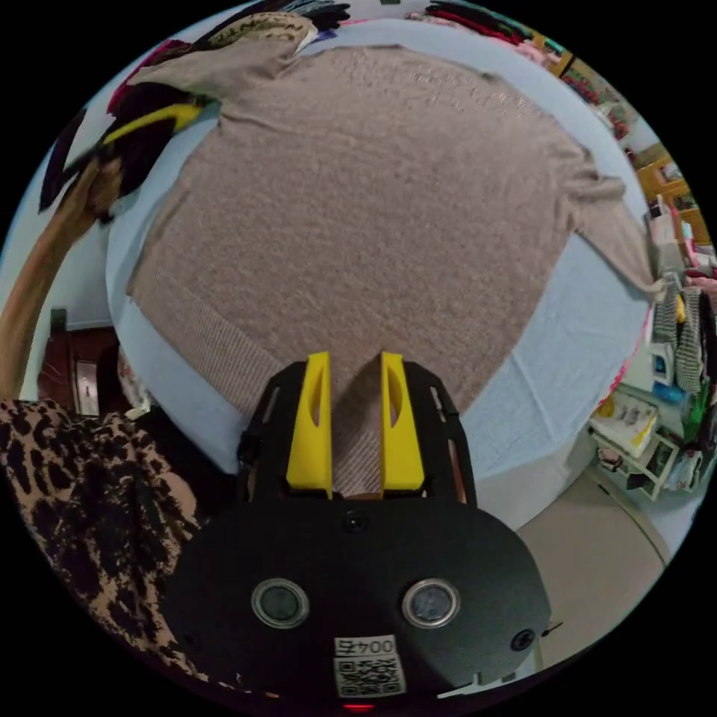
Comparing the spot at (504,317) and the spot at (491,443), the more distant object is the spot at (491,443).
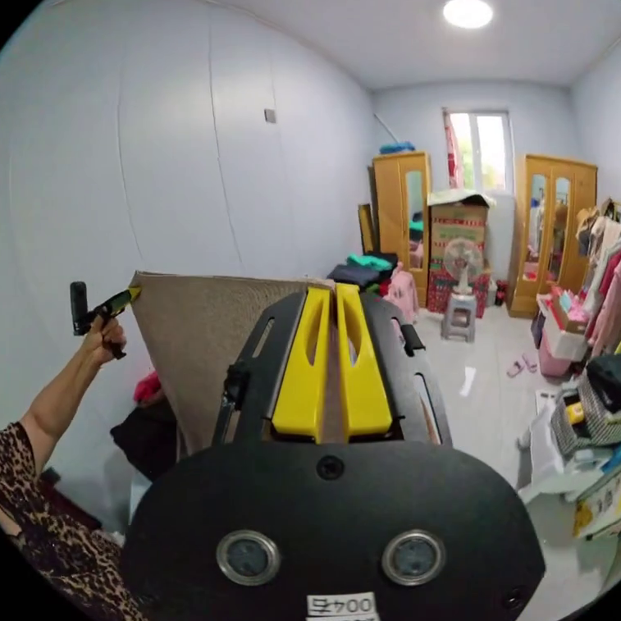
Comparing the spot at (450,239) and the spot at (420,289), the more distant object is the spot at (420,289).
